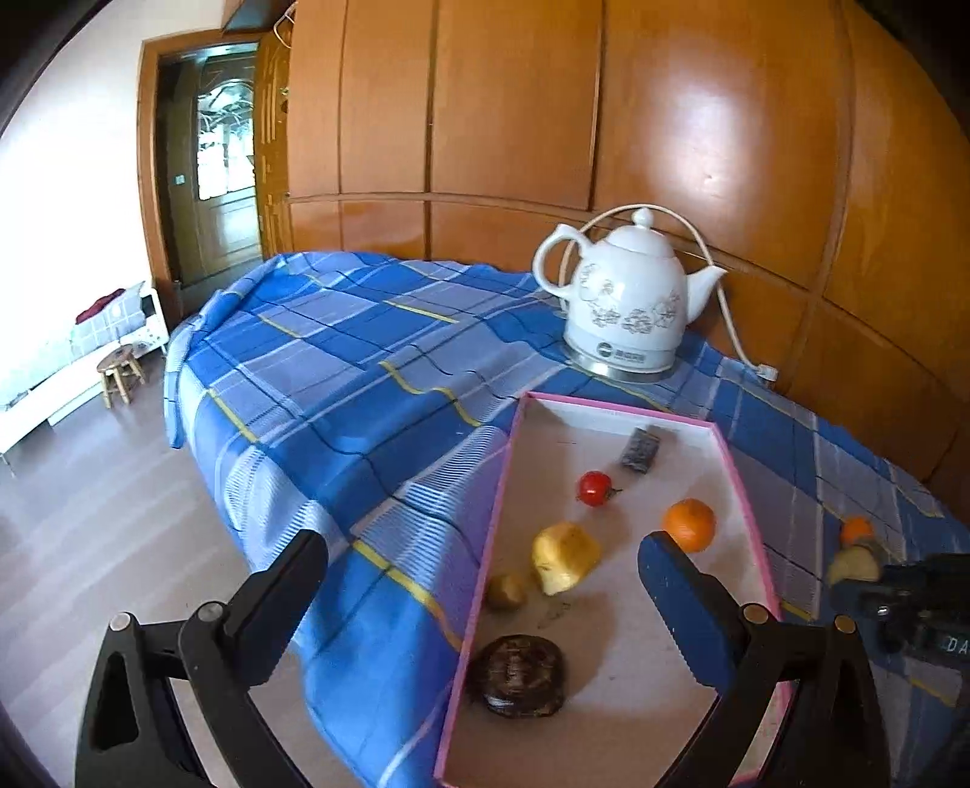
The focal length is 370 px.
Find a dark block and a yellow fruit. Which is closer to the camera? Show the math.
Dark block: at (640, 449), depth ≈ 28.0 cm
Yellow fruit: at (564, 558), depth ≈ 19.9 cm
Compare the depths: 19.9 < 28.0
Answer: yellow fruit
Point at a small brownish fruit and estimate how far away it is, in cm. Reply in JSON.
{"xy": [507, 591], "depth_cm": 18.9}
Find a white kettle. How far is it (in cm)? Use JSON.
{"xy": [628, 303], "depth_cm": 36.8}
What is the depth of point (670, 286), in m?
0.356
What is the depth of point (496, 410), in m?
0.356
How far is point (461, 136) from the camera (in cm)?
58.6
